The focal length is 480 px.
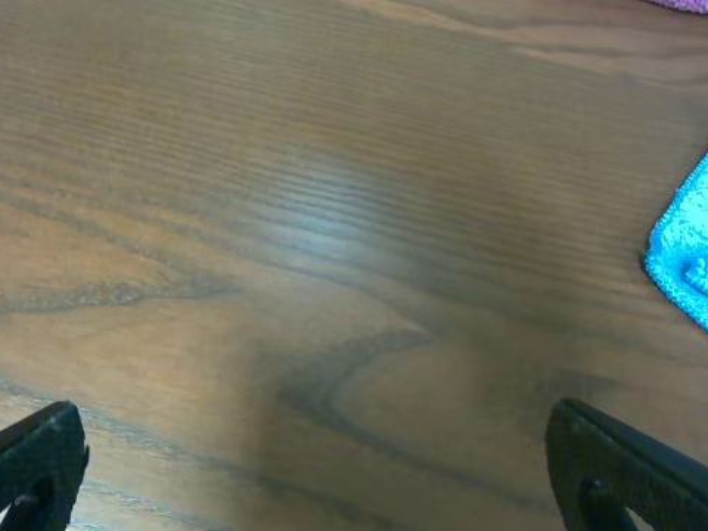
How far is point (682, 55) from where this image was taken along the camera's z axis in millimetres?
302

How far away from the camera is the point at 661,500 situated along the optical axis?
70 mm

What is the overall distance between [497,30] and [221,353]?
9.45 inches

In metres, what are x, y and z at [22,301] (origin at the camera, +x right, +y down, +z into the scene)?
(-0.124, 0.014, 0.167)

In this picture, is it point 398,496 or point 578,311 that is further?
point 578,311

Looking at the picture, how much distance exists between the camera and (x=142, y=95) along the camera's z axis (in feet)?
0.712

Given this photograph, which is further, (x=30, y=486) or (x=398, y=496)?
(x=398, y=496)

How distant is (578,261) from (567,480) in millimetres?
150

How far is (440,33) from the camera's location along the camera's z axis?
0.273 meters

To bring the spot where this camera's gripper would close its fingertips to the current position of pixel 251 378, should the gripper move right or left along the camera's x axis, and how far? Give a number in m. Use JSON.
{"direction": "left", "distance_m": 0.028}

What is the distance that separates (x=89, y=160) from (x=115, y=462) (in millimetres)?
126

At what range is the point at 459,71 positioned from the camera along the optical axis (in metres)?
0.263

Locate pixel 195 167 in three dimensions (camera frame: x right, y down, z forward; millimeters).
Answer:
(-70, -44, 206)

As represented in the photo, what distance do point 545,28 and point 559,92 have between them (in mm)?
50

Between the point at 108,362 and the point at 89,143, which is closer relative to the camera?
the point at 108,362

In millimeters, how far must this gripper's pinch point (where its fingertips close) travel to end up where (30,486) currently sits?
49

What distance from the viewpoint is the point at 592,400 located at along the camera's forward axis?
0.197 m

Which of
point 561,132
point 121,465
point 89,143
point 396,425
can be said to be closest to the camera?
point 121,465

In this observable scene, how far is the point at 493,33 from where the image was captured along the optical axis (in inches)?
11.08

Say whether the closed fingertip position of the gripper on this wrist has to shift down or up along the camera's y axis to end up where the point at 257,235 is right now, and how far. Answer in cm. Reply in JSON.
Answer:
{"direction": "up", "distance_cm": 4.7}

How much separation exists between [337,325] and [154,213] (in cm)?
8.9

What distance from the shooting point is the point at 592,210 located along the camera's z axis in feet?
0.782

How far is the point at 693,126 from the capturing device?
0.908 feet

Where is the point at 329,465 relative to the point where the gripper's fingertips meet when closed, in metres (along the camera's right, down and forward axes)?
(0.001, 0.035, 0.072)

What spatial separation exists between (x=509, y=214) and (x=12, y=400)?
21.5cm

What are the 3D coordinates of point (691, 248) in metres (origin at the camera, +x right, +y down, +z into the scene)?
(0.153, -0.008, 0.232)

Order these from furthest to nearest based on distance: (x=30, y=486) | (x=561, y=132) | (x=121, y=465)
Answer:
(x=561, y=132) > (x=121, y=465) > (x=30, y=486)
